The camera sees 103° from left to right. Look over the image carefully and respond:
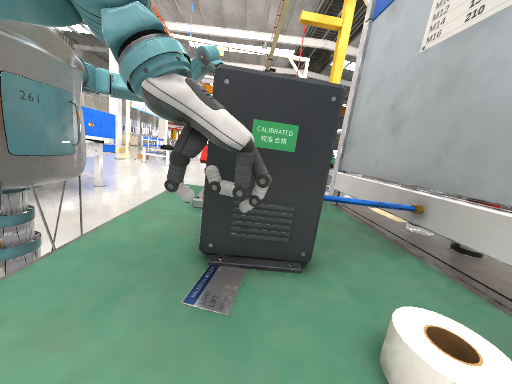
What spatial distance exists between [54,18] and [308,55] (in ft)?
78.704

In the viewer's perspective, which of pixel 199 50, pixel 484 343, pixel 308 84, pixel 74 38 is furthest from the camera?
pixel 74 38

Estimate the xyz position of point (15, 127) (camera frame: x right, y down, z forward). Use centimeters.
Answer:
(-57.8, -15.5, 49.5)

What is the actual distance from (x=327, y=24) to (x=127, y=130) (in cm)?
962.7

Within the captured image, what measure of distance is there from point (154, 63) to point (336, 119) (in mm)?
253

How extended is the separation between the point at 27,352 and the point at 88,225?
8.747 ft

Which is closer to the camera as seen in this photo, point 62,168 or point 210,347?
point 210,347

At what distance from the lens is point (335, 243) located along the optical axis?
503mm

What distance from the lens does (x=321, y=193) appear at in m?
0.338

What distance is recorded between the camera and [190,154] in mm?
228

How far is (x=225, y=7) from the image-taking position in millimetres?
13029

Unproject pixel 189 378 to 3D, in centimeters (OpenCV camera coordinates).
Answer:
(-5.6, 15.7, 17.4)

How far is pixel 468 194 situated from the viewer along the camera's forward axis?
40.7cm

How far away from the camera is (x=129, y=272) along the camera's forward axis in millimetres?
295

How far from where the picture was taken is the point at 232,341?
21.2 centimetres

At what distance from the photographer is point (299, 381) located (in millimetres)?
183

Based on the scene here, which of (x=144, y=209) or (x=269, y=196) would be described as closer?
(x=269, y=196)

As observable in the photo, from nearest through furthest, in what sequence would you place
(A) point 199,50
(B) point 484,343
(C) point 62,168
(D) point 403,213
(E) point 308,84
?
(B) point 484,343 < (E) point 308,84 < (D) point 403,213 < (C) point 62,168 < (A) point 199,50

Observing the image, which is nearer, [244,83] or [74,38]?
[244,83]

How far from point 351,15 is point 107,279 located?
150.3 centimetres

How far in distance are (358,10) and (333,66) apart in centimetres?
1640.1

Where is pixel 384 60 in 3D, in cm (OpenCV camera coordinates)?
(45.0, -46.0, 72.0)

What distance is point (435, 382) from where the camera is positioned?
15.8cm
